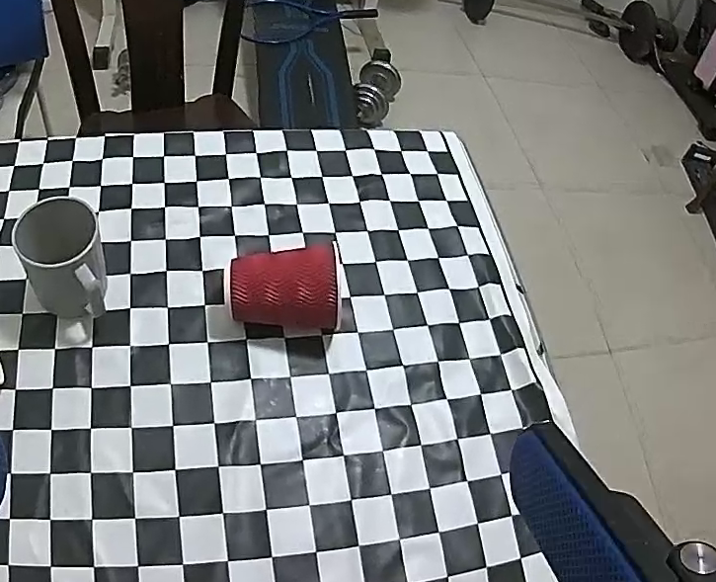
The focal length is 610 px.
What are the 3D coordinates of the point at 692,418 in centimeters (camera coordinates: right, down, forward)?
(95.5, 36.3, 151.1)

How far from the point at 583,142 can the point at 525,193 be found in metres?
0.454

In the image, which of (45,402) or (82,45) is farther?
(82,45)

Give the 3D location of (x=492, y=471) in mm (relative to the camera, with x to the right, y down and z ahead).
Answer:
(135, 176, 571)

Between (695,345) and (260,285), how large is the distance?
5.231 ft

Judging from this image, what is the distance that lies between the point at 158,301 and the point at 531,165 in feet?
5.277

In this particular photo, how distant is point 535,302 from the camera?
1613 mm

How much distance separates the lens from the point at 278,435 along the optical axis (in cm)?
54.7

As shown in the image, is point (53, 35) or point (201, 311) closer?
point (201, 311)

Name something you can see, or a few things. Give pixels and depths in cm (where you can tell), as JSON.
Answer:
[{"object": "grey mug", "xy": [60, 257]}, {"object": "checkered table", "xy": [263, 522], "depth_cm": 50.0}, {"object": "red ribbed paper cup", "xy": [286, 287], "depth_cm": 55.9}]

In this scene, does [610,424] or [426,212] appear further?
[610,424]

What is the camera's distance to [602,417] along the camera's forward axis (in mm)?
1453

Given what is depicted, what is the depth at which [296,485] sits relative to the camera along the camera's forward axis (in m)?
0.524

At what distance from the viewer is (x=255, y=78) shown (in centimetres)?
178.7

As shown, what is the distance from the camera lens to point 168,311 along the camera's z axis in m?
0.592

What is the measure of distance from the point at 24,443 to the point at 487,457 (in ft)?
1.439

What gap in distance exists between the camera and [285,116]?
1666 millimetres

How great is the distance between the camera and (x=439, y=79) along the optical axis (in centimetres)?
211.4
